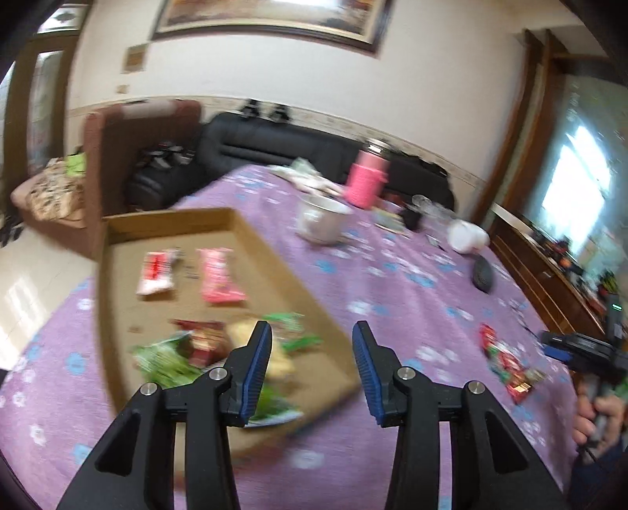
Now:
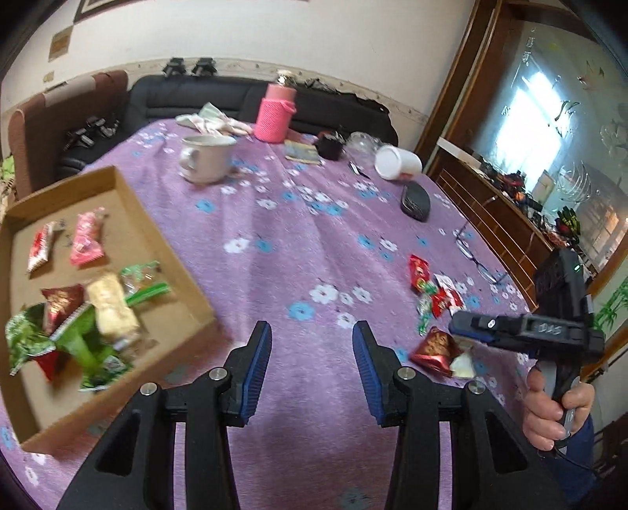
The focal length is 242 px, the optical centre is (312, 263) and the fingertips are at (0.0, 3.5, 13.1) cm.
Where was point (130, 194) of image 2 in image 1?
[259, 243]
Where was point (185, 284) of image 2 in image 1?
[335, 340]
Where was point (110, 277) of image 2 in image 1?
[255, 321]
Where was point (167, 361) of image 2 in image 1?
[322, 408]
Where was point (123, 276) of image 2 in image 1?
[267, 322]
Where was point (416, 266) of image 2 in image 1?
[485, 333]
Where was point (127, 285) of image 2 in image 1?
[274, 332]
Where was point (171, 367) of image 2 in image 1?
[326, 413]
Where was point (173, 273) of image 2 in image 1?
[320, 328]
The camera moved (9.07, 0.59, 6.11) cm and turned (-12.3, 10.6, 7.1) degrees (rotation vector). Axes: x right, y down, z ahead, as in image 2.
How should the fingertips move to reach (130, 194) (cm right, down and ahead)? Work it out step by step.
In image 1: (259, 243)
Lens distortion: too large to triangulate
Depth by eye ≈ 22.0 cm
Right of the camera ≈ -21.9 cm
Down from the camera ≈ -8.3 cm
Offset = (right, down, depth) - fingertips = (-21.9, -8.3, 22.0) - (0.0, 3.5, 13.1) = (-21.9, -11.8, 8.9) cm
Between the fingers? no
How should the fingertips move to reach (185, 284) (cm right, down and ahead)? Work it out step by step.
In image 1: (335, 340)
Lens distortion: too large to triangulate
Depth by eye ≈ 17.7 cm
Right of the camera ≈ -10.3 cm
Down from the camera ≈ 1.7 cm
Offset = (right, down, depth) - fingertips = (-10.3, 1.7, 17.7) - (0.0, 3.5, 13.1) = (-10.3, -1.8, 4.6) cm
Between the fingers? no
